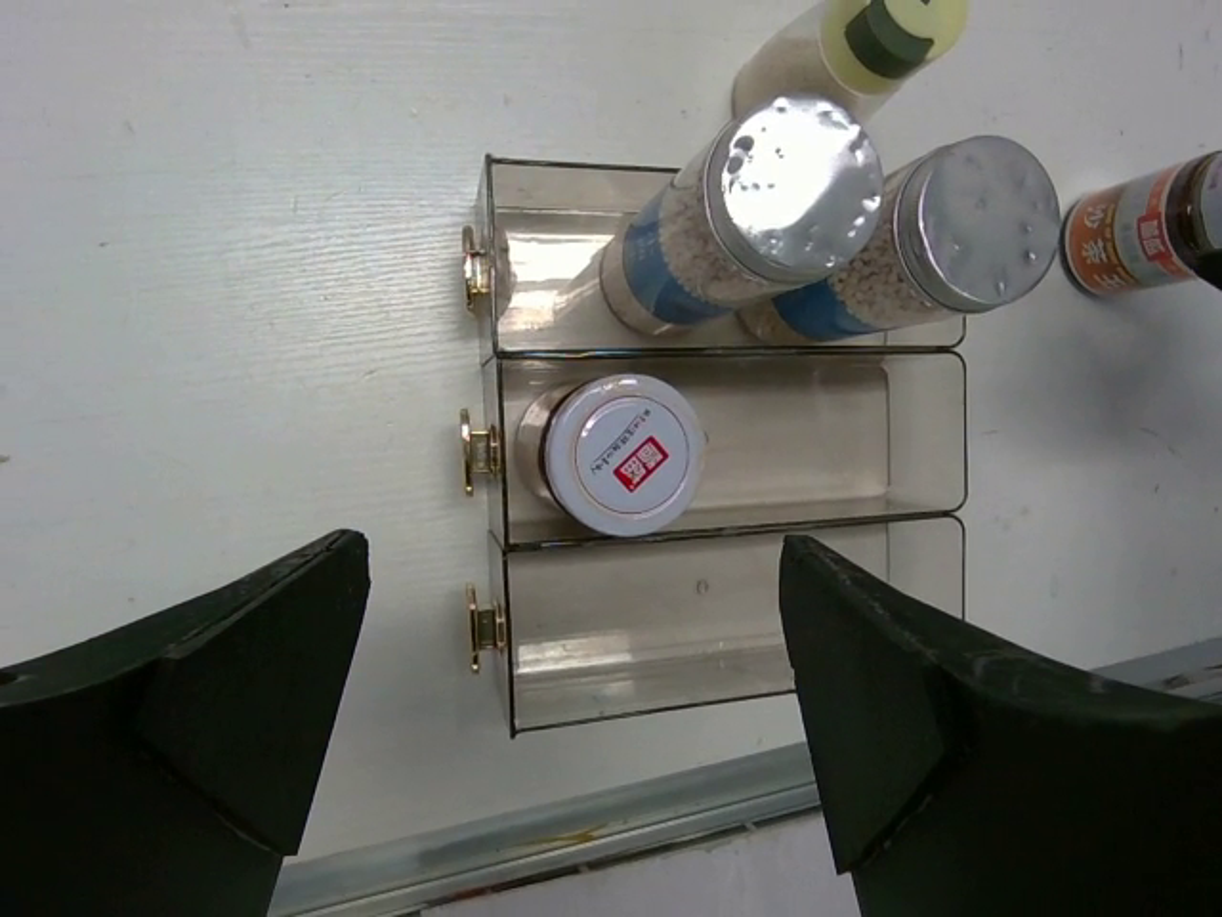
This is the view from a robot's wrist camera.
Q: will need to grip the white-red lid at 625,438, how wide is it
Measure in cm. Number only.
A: 6.0
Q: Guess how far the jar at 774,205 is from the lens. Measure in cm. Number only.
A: 23.2
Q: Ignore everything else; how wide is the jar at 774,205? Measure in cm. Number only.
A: 5.6
